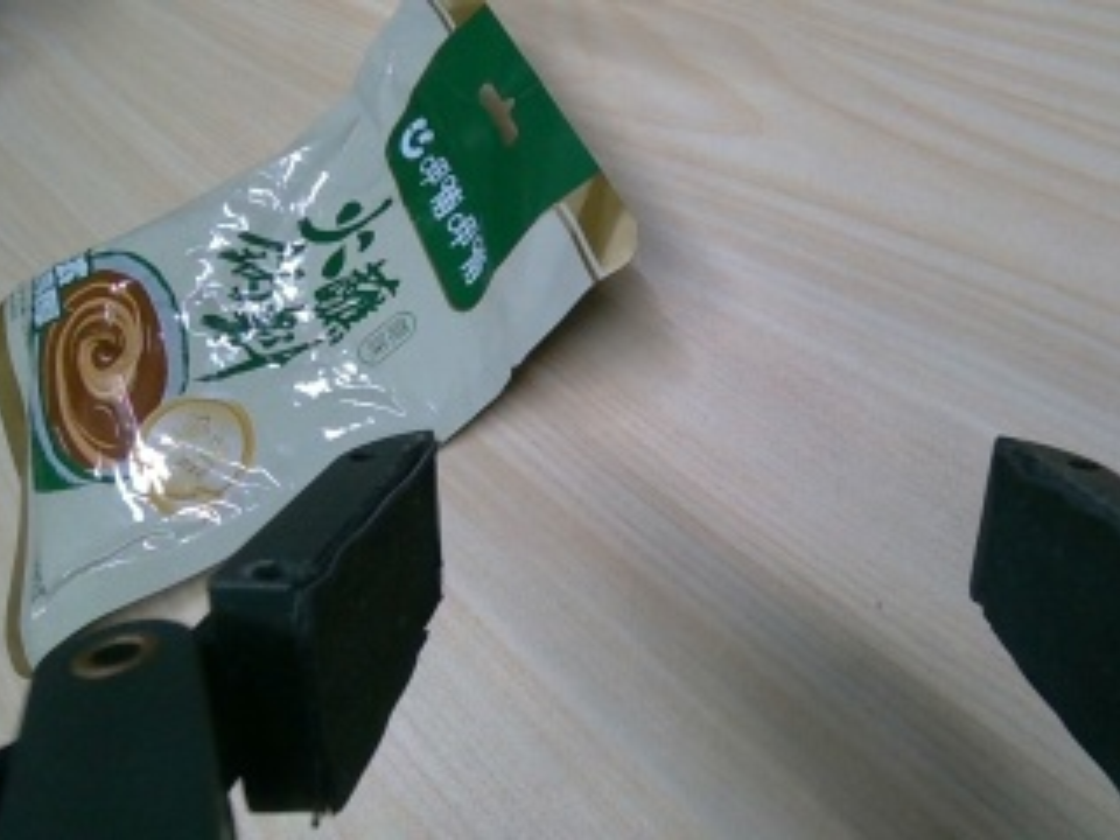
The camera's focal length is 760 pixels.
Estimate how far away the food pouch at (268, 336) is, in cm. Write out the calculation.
True size ≈ 16.5 cm
Edge pixels: (26, 519), (560, 118)
Size in pixels = √((560 − 26)² + (519 − 118)²) = 668 px
Distance = focal length × true size / size in pixels = 760 × 16.5 / 668 = 18.8 cm
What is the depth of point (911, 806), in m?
0.119
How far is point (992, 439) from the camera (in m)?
0.140
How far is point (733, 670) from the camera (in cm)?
13.5
